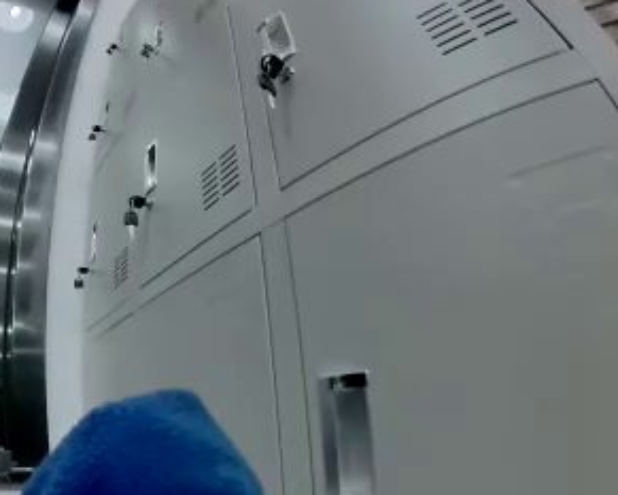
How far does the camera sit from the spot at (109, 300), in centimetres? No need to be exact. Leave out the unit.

53

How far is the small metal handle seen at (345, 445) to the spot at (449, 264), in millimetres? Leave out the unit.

143

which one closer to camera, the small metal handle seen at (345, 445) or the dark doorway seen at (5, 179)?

small metal handle

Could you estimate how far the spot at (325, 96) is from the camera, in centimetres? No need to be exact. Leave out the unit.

32

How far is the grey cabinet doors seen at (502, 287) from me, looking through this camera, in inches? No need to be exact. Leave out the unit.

7

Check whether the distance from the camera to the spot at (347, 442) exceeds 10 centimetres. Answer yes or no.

yes

